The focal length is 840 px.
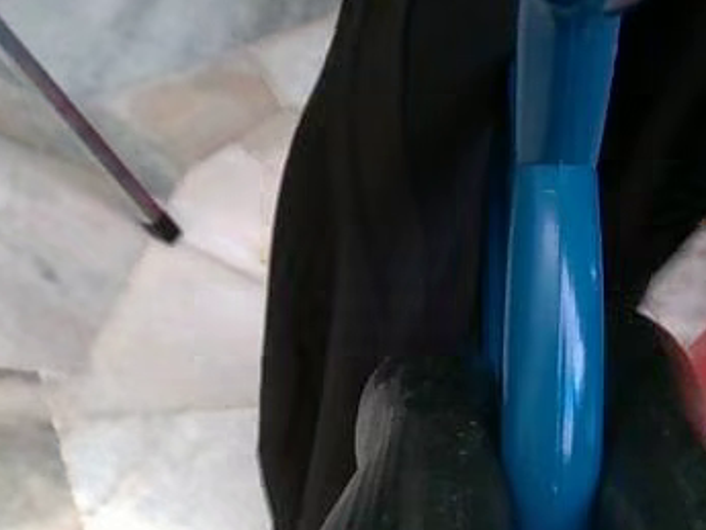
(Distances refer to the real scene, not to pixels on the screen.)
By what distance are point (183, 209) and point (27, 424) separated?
277 millimetres

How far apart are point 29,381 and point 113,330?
0.300 ft

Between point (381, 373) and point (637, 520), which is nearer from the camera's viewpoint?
point (637, 520)

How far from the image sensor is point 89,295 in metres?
0.90

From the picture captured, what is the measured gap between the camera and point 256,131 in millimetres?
1010

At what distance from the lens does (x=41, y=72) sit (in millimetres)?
820

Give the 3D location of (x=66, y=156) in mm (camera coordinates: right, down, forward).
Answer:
(-319, -120, 994)

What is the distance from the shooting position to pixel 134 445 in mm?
816

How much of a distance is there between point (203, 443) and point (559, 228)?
78.1 cm

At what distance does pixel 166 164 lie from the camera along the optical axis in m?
0.98

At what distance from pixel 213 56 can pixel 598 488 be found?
1.06m

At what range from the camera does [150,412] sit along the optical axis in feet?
2.73

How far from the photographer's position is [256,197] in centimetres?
96.1

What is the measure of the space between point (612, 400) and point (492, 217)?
1.30 inches

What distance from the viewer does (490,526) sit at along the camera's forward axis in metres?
0.06

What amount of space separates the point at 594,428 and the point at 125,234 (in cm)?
91.2

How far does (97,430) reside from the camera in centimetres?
82.4

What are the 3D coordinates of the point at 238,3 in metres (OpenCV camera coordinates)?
(-0.144, -0.338, 1.127)

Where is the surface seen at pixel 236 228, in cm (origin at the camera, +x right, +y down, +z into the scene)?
(-12.5, -3.9, 94.0)
